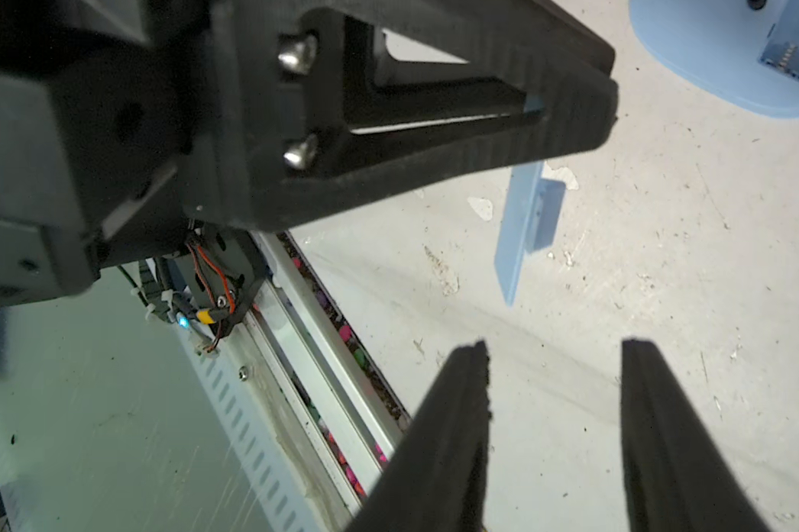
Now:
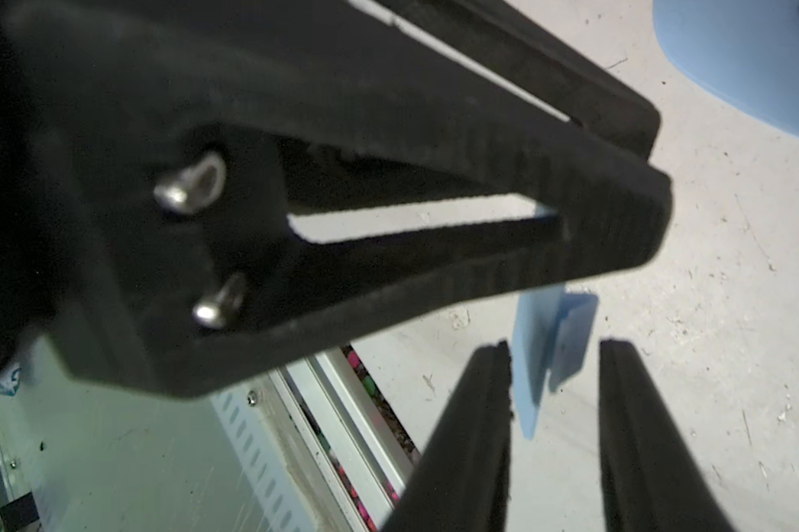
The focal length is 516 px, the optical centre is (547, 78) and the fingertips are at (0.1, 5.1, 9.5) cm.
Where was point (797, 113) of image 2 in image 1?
[745, 87]
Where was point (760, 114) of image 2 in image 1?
[716, 89]
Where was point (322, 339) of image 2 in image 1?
[370, 191]
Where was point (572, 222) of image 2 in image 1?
[548, 109]
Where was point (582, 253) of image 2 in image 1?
[555, 133]
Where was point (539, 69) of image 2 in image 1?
[528, 12]
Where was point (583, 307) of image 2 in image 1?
[556, 190]
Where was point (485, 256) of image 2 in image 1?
[486, 134]
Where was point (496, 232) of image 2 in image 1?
[494, 121]
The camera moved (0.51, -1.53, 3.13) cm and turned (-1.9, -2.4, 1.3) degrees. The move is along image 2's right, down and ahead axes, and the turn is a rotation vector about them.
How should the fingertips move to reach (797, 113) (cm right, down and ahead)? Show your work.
Same point in image 1: (745, 87)
Lens distortion: small
Corrected for the turn = (745, 87) rotated by (1.9, 2.4, -1.3) degrees = (770, 65)
Disparity in y = 65 - 113 = -48 px
Pixels from centre = 65 - 78 = -13 px
Depth = (focal length · move down - pixels from centre · move ahead) / disparity = (516 · (-1.53) - (-13) · 3.13) / (-48) = (-789.48 - (-40.69)) / (-48) = -748.79 / (-48) = 15.6 cm
Right of the camera = (x - centre x) · depth / focal length = (797 - 547) · 15.6 / 516 = 7.6 cm
Down from the camera = (y - centre y) · depth / focal length = (113 - 78) · 15.6 / 516 = 1.1 cm
From the fingertips = (right, down, depth) - fingertips = (7.6, 1.1, 15.6) - (0.1, 5.1, 9.5) = (7.5, -4.0, 6.1) cm
Is that point where the fingertips would close? no
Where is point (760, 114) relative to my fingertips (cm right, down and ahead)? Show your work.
Same point in image 1: (716, 89)
Lens distortion: small
Corrected for the turn = (716, 89) rotated by (1.9, 2.4, -1.3) degrees = (740, 68)
Disparity in y = 68 - 114 = -46 px
Pixels from centre = 68 - 78 = -10 px
Depth = (focal length · move down - pixels from centre · move ahead) / disparity = (516 · (-1.53) - (-10) · 3.13) / (-46) = (-789.48 - (-31.3)) / (-46) = -758.18 / (-46) = 16.5 cm
Right of the camera = (x - centre x) · depth / focal length = (760 - 547) · 16.5 / 516 = 6.8 cm
Down from the camera = (y - centre y) · depth / focal length = (114 - 78) · 16.5 / 516 = 1.2 cm
From the fingertips = (right, down, depth) - fingertips = (6.8, 1.2, 16.5) - (0.1, 5.1, 9.5) = (6.7, -3.9, 7.0) cm
Is that point where the fingertips would close? no
